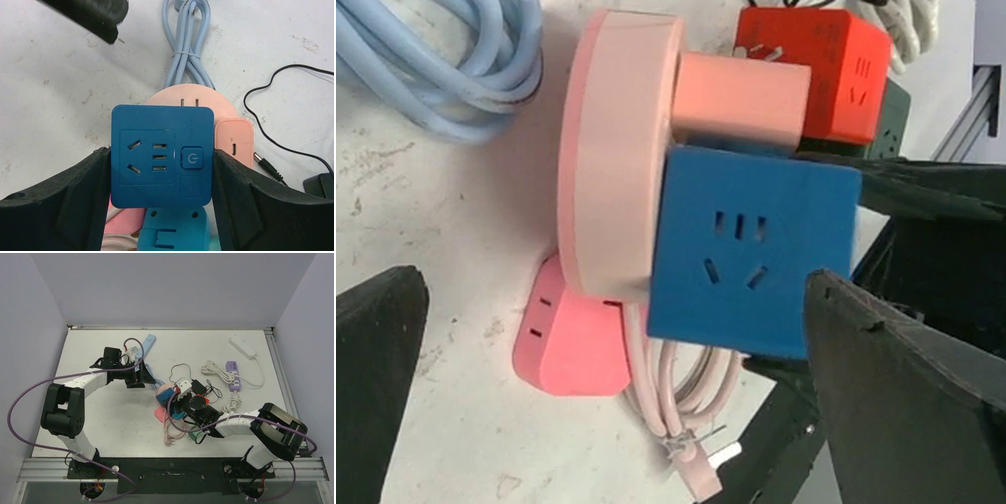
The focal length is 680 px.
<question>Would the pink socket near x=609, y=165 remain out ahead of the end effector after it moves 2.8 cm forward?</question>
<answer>yes</answer>
